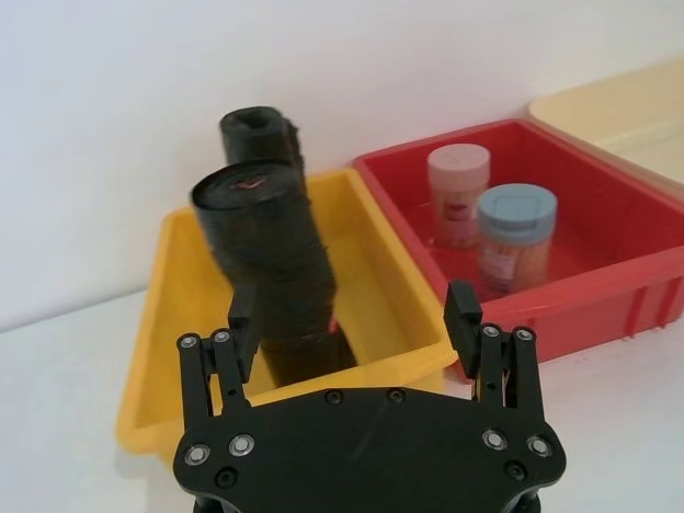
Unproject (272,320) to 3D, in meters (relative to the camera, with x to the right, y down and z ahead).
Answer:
(-0.034, 0.032, 0.213)

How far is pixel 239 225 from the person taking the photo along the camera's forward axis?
7.10 inches

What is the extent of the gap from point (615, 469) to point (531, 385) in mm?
150

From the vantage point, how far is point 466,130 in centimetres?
44.4

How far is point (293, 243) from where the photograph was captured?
189 mm

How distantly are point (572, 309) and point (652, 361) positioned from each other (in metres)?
0.073

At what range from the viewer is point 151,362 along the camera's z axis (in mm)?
259

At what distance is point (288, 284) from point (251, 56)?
251 mm

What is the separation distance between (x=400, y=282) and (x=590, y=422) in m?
0.139

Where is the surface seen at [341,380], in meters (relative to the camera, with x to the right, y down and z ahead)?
(0.000, 0.062, 0.216)

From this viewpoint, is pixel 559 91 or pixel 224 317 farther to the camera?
pixel 559 91

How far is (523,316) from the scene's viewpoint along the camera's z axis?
234mm

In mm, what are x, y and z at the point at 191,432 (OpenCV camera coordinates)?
(-36, 42, 102)

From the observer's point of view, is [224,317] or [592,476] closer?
[592,476]

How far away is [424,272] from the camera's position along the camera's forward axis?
10.79 inches

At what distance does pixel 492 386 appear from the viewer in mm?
131

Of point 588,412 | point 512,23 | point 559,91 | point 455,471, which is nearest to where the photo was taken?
point 455,471

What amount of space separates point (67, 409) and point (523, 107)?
50.5cm

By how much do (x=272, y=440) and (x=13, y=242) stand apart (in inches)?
16.24

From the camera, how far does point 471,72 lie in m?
0.422

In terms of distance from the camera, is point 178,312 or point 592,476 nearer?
point 592,476

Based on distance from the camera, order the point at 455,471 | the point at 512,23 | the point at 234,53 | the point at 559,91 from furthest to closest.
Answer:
1. the point at 559,91
2. the point at 512,23
3. the point at 234,53
4. the point at 455,471

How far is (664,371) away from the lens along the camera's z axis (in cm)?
26.6
